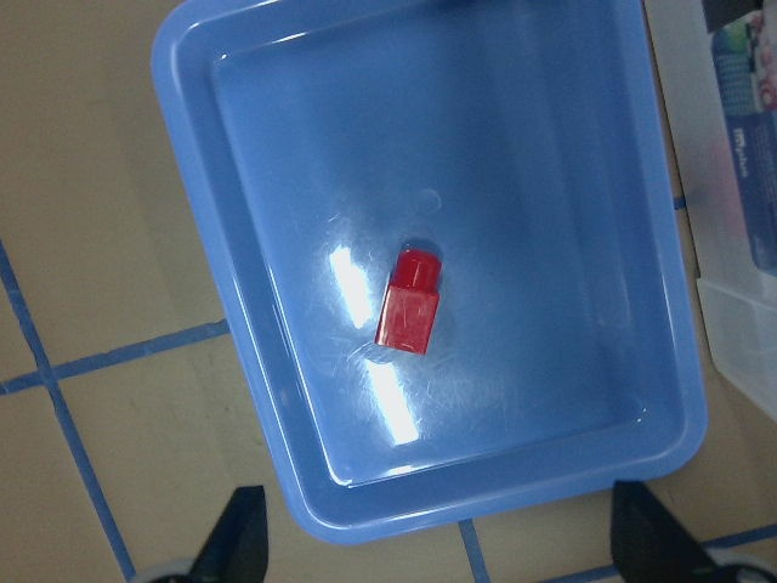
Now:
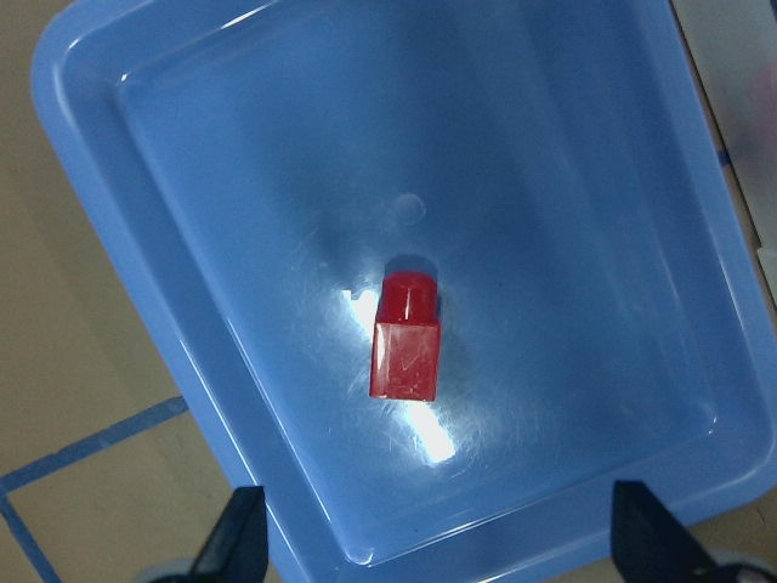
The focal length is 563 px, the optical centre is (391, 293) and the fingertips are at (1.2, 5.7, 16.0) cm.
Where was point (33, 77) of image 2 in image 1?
[154, 47]
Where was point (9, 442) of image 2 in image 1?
[68, 338]
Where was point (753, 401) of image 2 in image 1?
[674, 400]
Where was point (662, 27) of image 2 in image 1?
[645, 93]
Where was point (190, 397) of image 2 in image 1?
[232, 323]
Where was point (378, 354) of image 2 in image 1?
[387, 311]
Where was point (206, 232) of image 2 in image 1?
[264, 192]
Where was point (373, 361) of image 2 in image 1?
[381, 315]
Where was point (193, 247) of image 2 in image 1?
[251, 202]
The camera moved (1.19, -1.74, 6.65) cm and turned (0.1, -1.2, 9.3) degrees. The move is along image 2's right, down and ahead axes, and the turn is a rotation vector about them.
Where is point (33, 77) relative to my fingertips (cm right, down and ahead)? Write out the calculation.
Same point in image 1: (154, 47)
Lens distortion: small
With the camera's turn undone = (154, 47) rotated by (-0.1, 1.2, -9.3) degrees = (132, 91)
Shift in x = 132 - 33 = 99 px
Pixels from centre = 132 - 391 = -259 px
Depth = (focal length * move right - pixels from centre * move ahead) / shift = (563 * 1.19 - (-259) * 6.65) / 99 = (669.97 - (-1722.35)) / 99 = 2392.32 / 99 = 24.2 cm
Right of the camera = (x - centre x) * depth / focal length = (33 - 391) * 24.2 / 563 = -15.4 cm
Down from the camera = (y - centre y) * depth / focal length = (77 - 293) * 24.2 / 563 = -9.3 cm
Offset = (right, down, depth) - fingertips = (-15.4, -9.3, 24.2) - (1.2, 5.7, 16.0) = (-16.6, -15.0, 8.2) cm
Would closing now pinch that exact spot? no
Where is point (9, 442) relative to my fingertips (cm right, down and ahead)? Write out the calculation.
Same point in image 1: (68, 338)
Lens distortion: small
With the camera's turn undone = (68, 338) rotated by (-0.1, 1.2, -9.3) degrees = (95, 389)
Shift in x = 95 - 9 = 86 px
Pixels from centre = 95 - 391 = -296 px
Depth = (focal length * move right - pixels from centre * move ahead) / shift = (563 * 1.19 - (-296) * 6.65) / 86 = (669.97 - (-1968.4)) / 86 = 2638.37 / 86 = 30.7 cm
Right of the camera: about -21.0 cm
Down from the camera: about 8.2 cm
Offset = (right, down, depth) - fingertips = (-21.0, 8.2, 30.7) - (1.2, 5.7, 16.0) = (-22.2, 2.5, 14.7) cm
Would closing now pinch that exact spot? no
